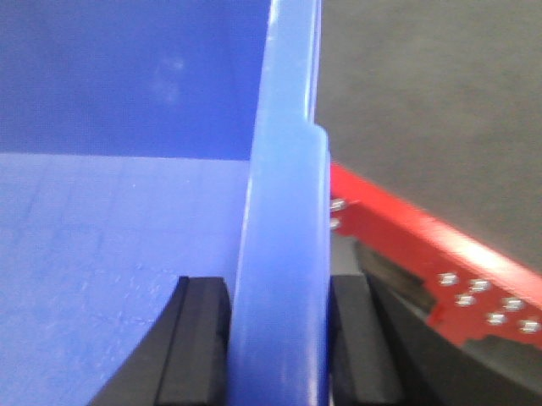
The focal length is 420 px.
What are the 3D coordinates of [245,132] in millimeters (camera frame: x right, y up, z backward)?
(-17, 40, -297)

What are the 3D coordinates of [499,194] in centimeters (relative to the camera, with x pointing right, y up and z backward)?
(27.4, -0.8, -50.2)

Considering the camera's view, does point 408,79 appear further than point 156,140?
Yes

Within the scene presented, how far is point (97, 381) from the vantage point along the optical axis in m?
0.250

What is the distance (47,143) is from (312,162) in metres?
0.278

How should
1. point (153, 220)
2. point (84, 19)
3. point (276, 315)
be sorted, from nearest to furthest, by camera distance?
point (276, 315) → point (84, 19) → point (153, 220)

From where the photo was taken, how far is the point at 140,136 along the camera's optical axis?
0.302 meters

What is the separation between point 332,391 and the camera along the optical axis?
3.44 inches

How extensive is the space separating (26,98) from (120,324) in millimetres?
160

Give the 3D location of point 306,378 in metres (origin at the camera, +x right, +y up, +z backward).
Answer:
(0.008, -0.039, -0.085)

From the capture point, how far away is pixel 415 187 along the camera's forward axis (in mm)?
525

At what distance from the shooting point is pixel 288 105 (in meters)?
0.121

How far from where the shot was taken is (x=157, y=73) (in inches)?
9.84

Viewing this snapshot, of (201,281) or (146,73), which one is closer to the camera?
(201,281)

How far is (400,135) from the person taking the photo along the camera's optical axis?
0.590 m

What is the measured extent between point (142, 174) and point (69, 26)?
0.125 m

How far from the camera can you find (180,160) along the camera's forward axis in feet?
1.073

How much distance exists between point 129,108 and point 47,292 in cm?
13.5

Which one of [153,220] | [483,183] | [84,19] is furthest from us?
[483,183]

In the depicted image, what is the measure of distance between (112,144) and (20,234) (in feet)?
0.303

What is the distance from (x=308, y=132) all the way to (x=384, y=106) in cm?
50.2

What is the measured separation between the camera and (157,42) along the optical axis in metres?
0.230
